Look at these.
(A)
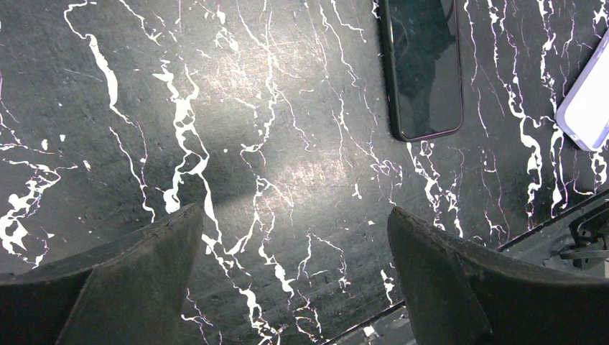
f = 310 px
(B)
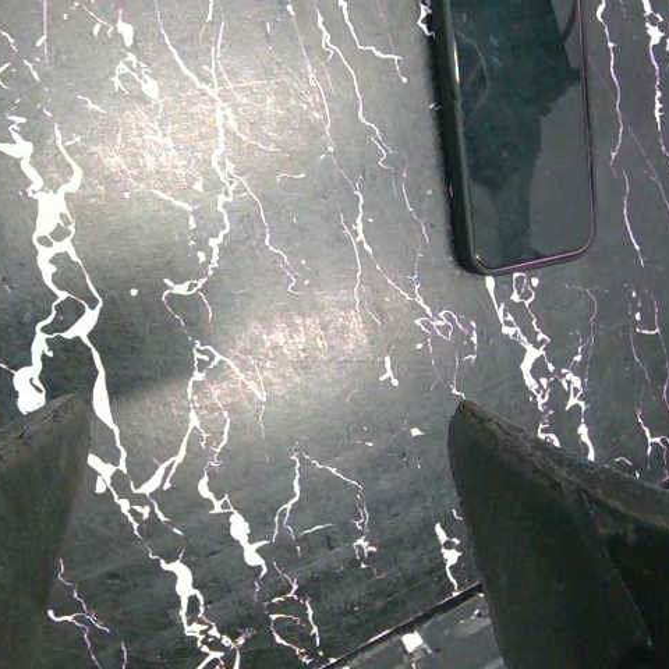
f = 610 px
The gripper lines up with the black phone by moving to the right.
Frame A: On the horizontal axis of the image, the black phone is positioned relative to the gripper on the right.
